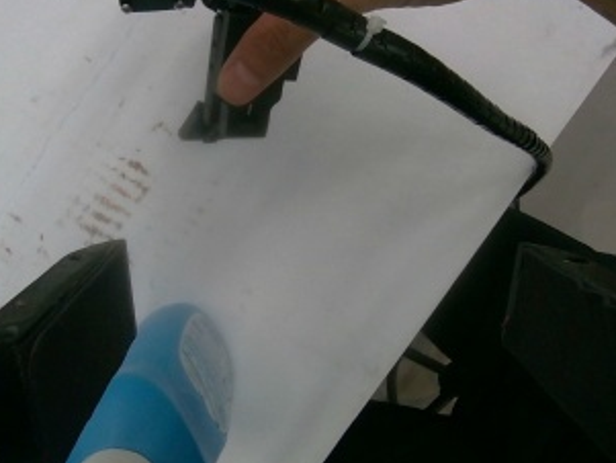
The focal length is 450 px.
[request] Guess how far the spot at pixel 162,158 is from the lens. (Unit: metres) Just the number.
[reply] 0.314
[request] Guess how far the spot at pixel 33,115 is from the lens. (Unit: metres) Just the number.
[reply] 0.302
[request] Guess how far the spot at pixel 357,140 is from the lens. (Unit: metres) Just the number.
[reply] 0.329
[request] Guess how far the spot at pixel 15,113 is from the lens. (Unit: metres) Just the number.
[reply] 0.300
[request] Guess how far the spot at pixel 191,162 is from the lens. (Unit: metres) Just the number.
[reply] 0.316
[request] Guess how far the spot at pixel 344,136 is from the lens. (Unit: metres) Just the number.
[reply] 0.328
